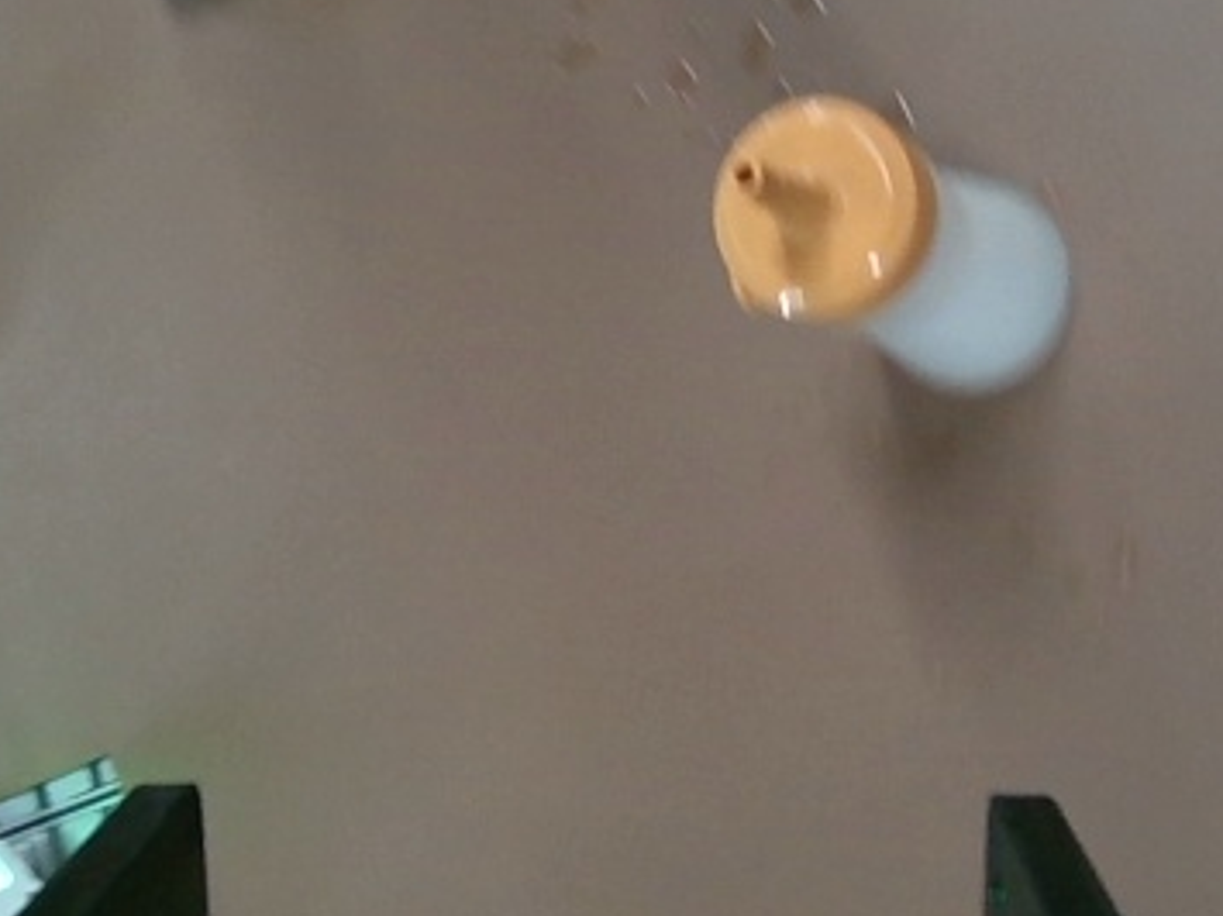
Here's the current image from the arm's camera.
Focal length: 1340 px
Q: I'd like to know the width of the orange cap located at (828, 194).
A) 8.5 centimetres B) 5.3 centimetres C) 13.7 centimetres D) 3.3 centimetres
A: B
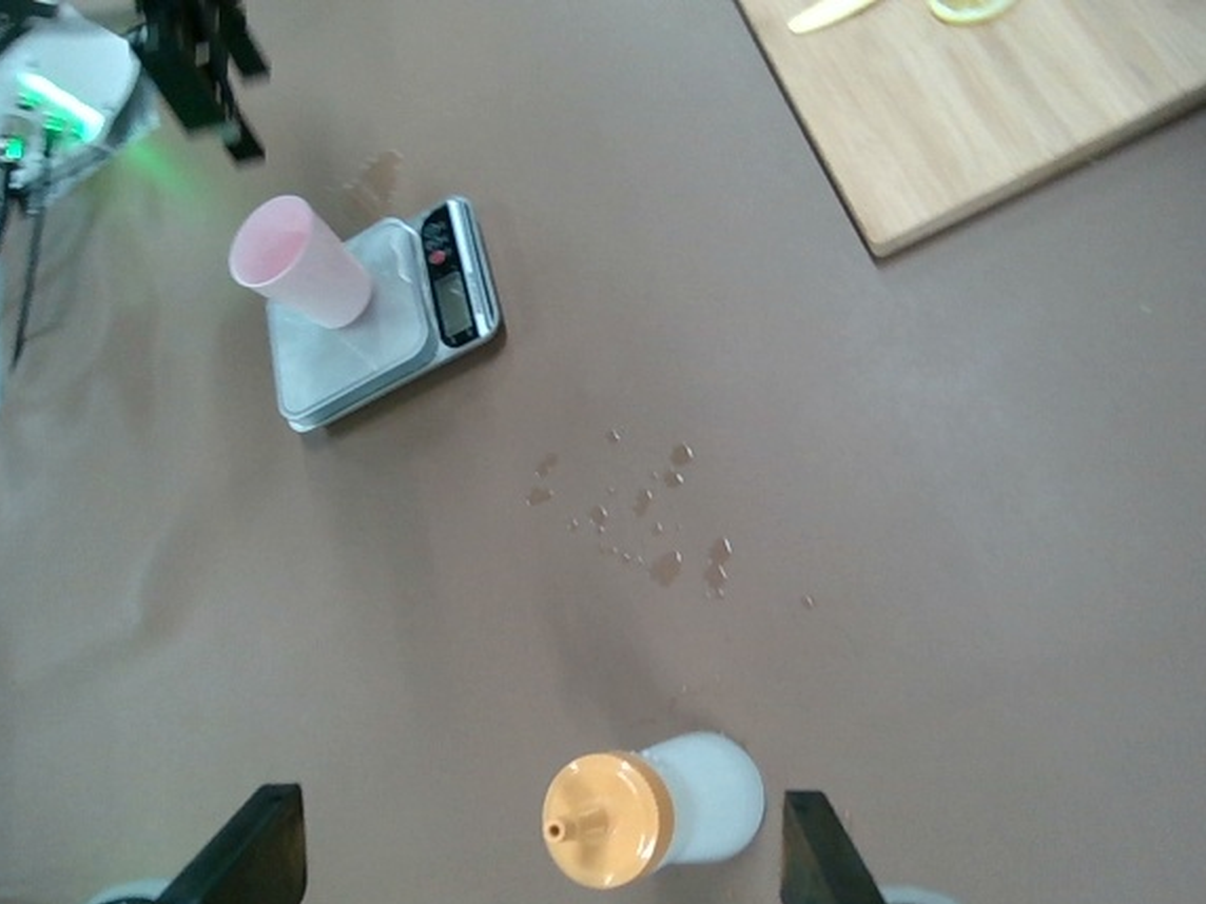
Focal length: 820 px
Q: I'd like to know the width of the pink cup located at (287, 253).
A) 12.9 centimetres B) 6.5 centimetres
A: B
